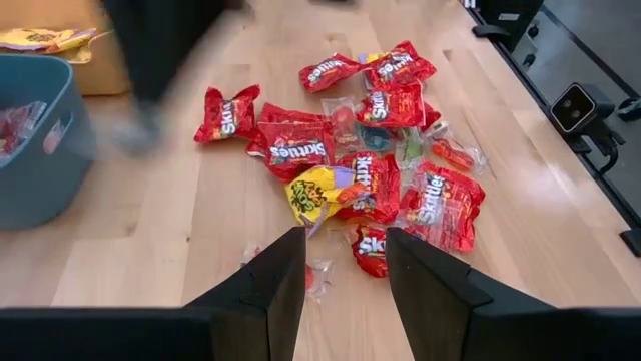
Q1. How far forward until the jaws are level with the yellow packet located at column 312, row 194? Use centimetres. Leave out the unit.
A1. 16.4

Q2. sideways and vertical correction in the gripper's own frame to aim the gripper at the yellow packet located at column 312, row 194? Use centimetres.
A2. left by 2.0, then down by 4.8

